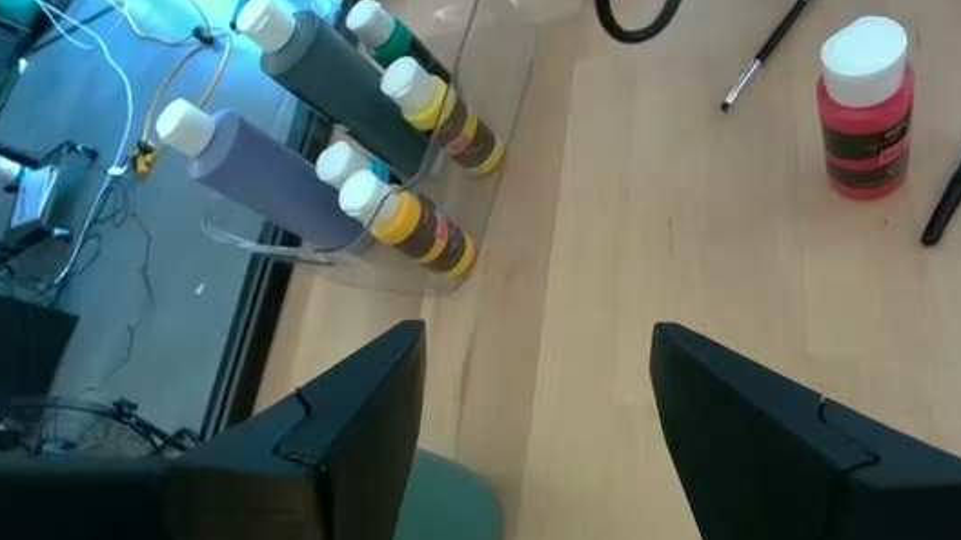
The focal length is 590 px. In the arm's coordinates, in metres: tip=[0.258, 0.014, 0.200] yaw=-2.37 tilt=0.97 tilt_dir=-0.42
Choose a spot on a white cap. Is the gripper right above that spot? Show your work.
White cap: pixel (863, 50)
Where the gripper would land: (722, 486)
Offset right in the image ≈ 0.092 m
Offset up in the image ≈ 0.132 m
Image right, in the arm's axes = (cos(yaw), sin(yaw)) = (cos(-2.37), sin(-2.37)) = (-0.717, -0.697)
Image up, in the arm's axes = (-sin(yaw), cos(yaw)) = (0.697, -0.717)
Move = offset right × image right + offset up × image up = 0.092 × (-0.717, -0.697) + 0.132 × (0.697, -0.717) = (0.026, -0.159) m
Goal = tip + move = (0.258, 0.014) + (0.026, -0.159) = (0.284, -0.145) m
Distance to move = √(0.026² + (-0.159)²) = 0.161 m
Lined up (within 0.02 m)? 0.161 ≥ 0.02, so no
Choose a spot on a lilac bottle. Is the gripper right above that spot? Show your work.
Lilac bottle: pixel (244, 164)
Where the gripper would land: (722, 486)
Offset right in the image ≈ -0.227 m
Offset up in the image ≈ 0.186 m
Image right, in the arm's axes = (cos(yaw), sin(yaw)) = (cos(-2.37), sin(-2.37)) = (-0.717, -0.697)
Image up, in the arm's axes = (-sin(yaw), cos(yaw)) = (0.697, -0.717)
Move = offset right × image right + offset up × image up = -0.227 × (-0.717, -0.697) + 0.186 × (0.697, -0.717) = (0.292, 0.025) m
Goal = tip + move = (0.258, 0.014) + (0.292, 0.025) = (0.550, 0.039) m
Distance to move = √(0.292² + 0.025²) = 0.293 m
Lined up (within 0.02 m)? 0.293 ≥ 0.02, so no
